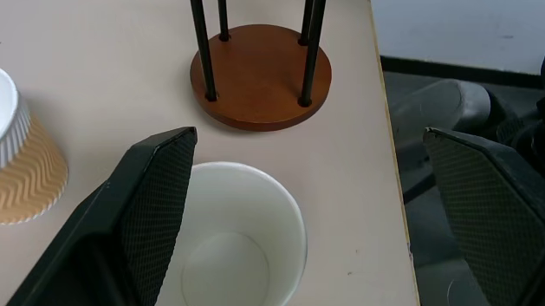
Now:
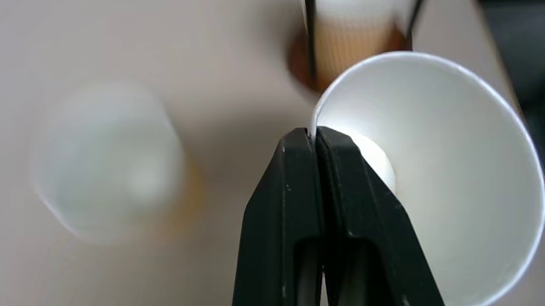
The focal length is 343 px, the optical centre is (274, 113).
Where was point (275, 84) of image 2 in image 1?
[175, 93]
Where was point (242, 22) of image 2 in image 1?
[161, 35]
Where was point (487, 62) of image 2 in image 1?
[376, 107]
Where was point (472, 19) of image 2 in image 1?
[370, 69]
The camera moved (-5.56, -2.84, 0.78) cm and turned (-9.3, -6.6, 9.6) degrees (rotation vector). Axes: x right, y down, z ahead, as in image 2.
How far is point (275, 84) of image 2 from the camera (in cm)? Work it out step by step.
Match in image 1: (175, 93)
Lens distortion: small
Without the rotation = (175, 93) rotated by (9.3, 6.6, -9.6) degrees = (209, 51)
Shift in x = 209 - 275 = -66 px
Pixels from centre = 209 - 274 = -65 px
Depth = (focal length * move right - pixels from centre * move ahead) / shift = (343 * (-5.56) - (-65) * 0.78) / (-66) = (-1907.08 - (-50.7)) / (-66) = -1856.38 / (-66) = 28.1 cm
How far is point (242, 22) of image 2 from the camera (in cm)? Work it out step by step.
Match in image 1: (161, 35)
Lens distortion: small
Without the rotation = (161, 35) rotated by (9.3, 6.6, -9.6) degrees = (183, -5)
Shift in x = 183 - 242 = -59 px
Pixels from centre = 183 - 274 = -91 px
Depth = (focal length * move right - pixels from centre * move ahead) / shift = (343 * (-5.56) - (-91) * 0.78) / (-59) = (-1907.08 - (-70.98)) / (-59) = -1836.1 / (-59) = 31.1 cm
